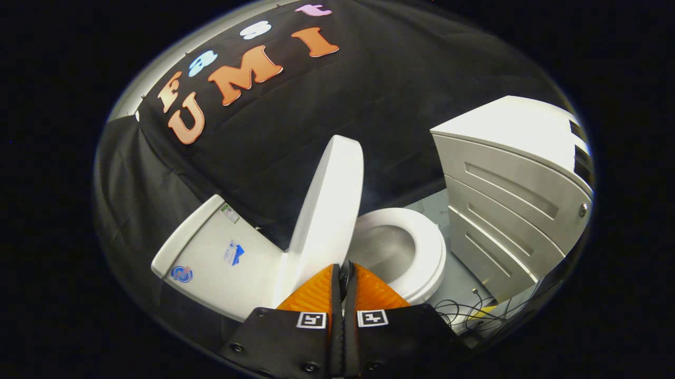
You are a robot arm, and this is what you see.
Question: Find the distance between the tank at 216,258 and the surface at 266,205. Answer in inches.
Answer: 33.7 in.

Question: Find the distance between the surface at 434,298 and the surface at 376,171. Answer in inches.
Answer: 34.6 in.

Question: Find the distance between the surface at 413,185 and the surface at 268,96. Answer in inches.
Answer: 45.4 in.

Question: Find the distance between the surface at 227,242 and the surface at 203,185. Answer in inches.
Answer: 40.8 in.

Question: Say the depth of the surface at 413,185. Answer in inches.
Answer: 43.6 in.

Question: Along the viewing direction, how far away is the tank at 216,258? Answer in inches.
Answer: 13.0 in.

